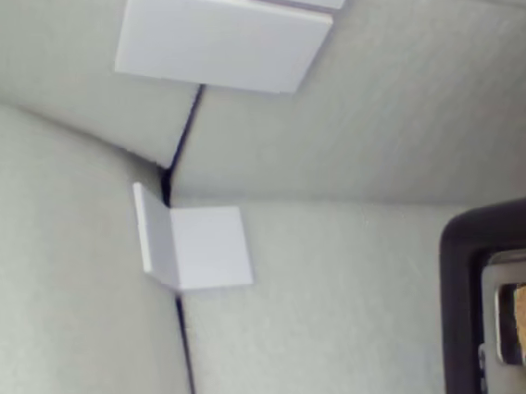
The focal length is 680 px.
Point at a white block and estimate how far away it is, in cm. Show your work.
Position in the image: (213, 38)
Opposite edges: (123, 24), (315, 53)
Size in the image = √((315 − 123)² + (53 − 24)²) = 194 px
Actual size ≈ 12.4 cm
Depth = focal length × actual size / size in the image = 680 × 12.4 / 194 = 43.5 cm
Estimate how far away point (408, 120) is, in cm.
56.8
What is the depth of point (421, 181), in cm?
67.1
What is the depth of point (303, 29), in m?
0.437
